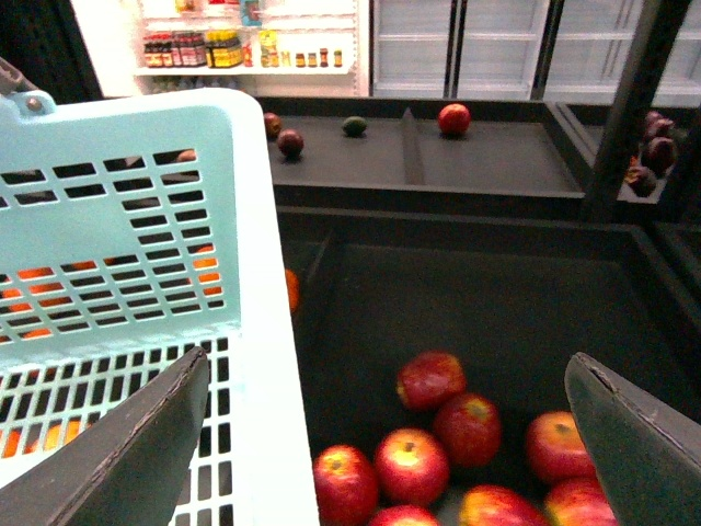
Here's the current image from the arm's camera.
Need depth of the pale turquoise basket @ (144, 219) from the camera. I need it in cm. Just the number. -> 31.4
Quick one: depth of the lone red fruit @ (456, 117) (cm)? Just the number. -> 121.9
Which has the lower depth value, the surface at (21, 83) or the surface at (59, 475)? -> surface at (59, 475)
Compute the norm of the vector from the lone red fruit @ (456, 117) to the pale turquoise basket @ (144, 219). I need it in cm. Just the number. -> 108.0
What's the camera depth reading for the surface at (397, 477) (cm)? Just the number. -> 45.5
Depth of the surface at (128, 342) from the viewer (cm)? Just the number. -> 36.3
